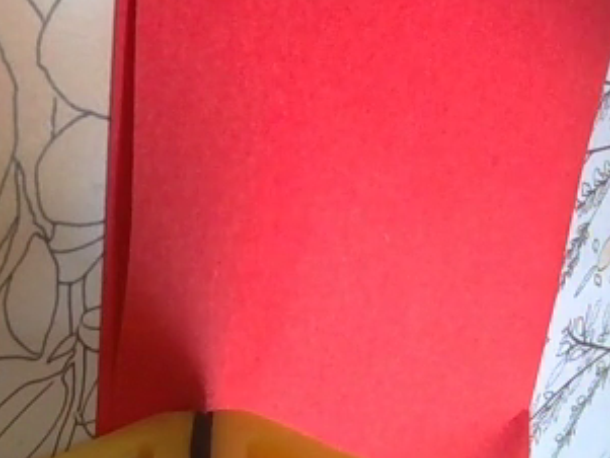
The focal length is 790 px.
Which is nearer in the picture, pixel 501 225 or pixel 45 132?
pixel 45 132

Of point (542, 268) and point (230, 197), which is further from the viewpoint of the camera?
point (542, 268)

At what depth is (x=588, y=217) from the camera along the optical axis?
0.570 ft

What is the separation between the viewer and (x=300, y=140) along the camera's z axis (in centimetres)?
9.1

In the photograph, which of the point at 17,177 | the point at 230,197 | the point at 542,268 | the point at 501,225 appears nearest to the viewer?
the point at 17,177

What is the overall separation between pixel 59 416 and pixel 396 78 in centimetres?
5.6

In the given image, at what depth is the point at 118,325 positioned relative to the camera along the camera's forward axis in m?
0.08

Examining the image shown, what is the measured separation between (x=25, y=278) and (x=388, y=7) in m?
0.05

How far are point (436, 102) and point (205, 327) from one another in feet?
0.15

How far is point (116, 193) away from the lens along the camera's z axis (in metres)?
0.07

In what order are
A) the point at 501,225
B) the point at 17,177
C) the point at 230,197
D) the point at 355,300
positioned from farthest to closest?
the point at 501,225 → the point at 355,300 → the point at 230,197 → the point at 17,177

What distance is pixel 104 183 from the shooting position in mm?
71

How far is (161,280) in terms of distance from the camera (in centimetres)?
8.2

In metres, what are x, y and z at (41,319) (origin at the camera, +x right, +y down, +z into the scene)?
(-0.024, 0.008, 0.071)

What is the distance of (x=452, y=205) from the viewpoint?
123 mm

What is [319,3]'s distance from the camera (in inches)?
3.34

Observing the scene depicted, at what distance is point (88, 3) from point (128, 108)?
1.1 cm

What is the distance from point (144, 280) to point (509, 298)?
0.295 ft

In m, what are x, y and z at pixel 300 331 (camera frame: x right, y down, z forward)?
(-0.001, 0.013, 0.105)

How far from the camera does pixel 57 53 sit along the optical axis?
6.3 centimetres

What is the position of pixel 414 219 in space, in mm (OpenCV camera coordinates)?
(15, -1, 116)

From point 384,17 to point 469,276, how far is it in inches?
2.19

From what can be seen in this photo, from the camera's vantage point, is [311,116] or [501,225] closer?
[311,116]
